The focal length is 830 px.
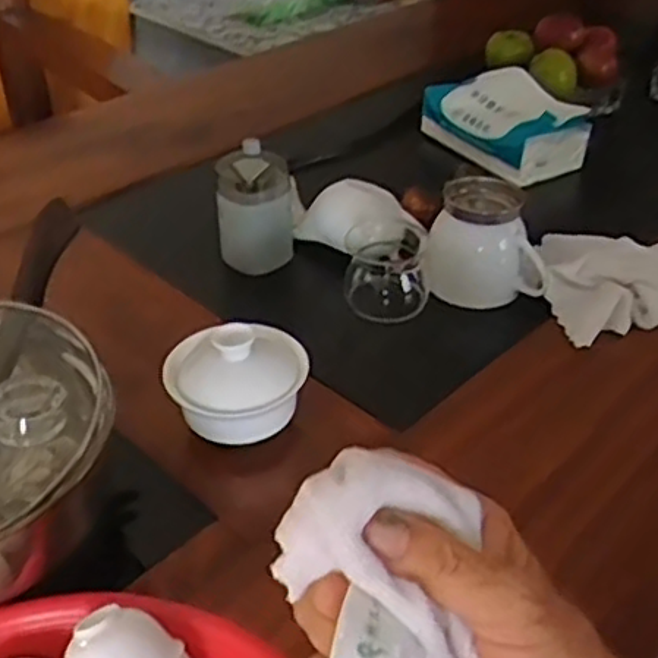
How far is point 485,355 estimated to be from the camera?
0.647 m

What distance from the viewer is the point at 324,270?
67.3 cm

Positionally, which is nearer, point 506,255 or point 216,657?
point 216,657

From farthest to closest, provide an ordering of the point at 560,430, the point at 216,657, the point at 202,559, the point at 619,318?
the point at 619,318
the point at 560,430
the point at 202,559
the point at 216,657

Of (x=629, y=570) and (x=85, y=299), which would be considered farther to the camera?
(x=85, y=299)

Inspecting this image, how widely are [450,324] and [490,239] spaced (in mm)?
75

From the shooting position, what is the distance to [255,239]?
2.136 feet

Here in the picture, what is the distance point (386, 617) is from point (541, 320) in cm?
40.7

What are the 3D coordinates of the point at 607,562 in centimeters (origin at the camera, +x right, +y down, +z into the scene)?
(16.3, 13.6, 47.9)

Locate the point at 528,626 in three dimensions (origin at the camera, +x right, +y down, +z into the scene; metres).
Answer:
(0.063, 0.094, 0.259)

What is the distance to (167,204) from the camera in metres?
0.746

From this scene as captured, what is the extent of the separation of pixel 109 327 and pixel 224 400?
15.5 centimetres

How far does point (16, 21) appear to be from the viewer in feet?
4.692

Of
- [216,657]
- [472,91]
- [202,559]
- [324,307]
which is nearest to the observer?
[216,657]

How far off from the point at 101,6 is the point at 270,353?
4.813 ft

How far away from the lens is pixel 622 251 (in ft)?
2.029

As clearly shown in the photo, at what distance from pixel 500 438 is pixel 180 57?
1468mm

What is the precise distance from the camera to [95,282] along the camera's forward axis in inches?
25.04

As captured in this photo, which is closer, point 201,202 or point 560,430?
point 560,430

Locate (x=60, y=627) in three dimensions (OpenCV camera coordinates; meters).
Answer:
(-0.124, 0.138, 0.382)

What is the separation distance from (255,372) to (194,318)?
0.444ft

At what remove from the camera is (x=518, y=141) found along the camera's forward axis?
2.524ft

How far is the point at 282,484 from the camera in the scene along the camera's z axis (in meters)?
0.495
